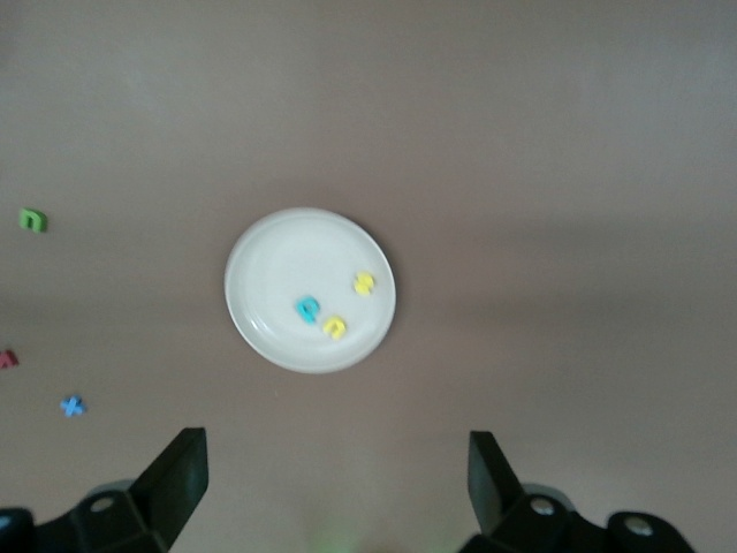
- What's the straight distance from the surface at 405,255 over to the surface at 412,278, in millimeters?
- 30 mm
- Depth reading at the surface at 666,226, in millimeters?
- 510 mm
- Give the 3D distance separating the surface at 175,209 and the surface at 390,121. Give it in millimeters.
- 269 mm
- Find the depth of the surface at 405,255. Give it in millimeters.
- 529 mm
